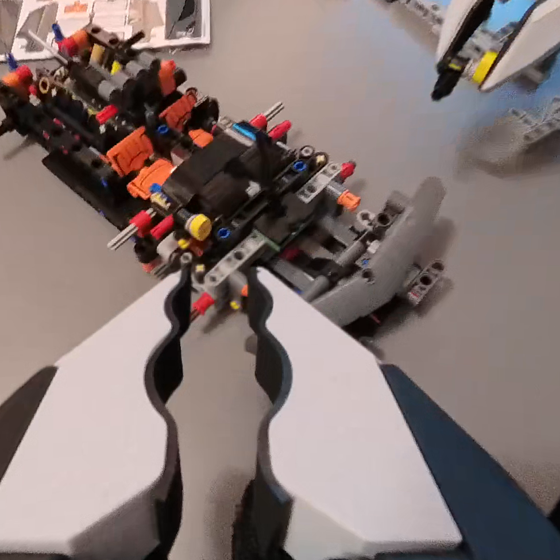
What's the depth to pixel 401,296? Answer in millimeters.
208 mm

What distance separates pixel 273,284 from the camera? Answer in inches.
4.9 in

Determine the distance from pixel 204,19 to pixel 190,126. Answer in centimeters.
12.9 cm

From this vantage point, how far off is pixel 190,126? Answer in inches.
8.9 in

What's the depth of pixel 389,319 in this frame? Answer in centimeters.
22.0 cm

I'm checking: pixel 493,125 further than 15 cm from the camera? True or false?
True

